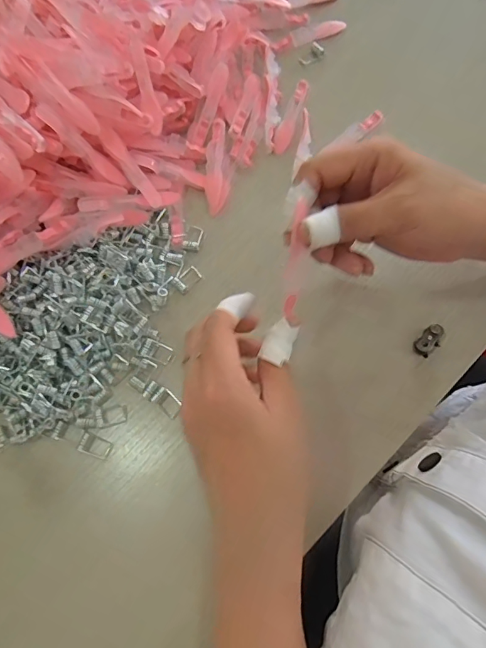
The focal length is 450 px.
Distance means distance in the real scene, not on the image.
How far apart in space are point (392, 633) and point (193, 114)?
1.316ft

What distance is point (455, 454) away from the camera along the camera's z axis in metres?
0.24

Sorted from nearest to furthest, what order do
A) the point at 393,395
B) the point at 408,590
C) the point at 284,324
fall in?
1. the point at 408,590
2. the point at 284,324
3. the point at 393,395

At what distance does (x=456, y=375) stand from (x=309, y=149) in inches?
8.62

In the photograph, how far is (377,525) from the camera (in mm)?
262

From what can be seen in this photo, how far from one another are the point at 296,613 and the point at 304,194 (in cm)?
22.4

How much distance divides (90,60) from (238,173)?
5.62 inches

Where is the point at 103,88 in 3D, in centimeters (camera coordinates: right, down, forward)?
(-11.0, -18.7, 35.4)

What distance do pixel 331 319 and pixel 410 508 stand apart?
0.15 m

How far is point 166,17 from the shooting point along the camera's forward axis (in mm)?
388

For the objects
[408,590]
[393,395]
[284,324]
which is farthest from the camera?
[393,395]

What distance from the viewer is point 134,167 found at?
1.177 feet

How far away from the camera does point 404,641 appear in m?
0.19

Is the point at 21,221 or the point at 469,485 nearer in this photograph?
the point at 469,485

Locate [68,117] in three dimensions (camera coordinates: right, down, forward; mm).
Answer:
(-132, -157, 340)

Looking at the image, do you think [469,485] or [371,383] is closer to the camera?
[469,485]

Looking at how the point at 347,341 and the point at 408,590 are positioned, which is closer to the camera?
the point at 408,590

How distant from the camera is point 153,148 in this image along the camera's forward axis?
37.7 cm

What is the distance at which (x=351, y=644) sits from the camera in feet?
0.70

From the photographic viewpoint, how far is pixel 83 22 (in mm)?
372

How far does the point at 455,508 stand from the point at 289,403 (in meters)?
0.09

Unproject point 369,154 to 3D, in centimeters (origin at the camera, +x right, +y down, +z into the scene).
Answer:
(7.2, -9.7, 25.5)

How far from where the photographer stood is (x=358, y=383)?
0.33 m
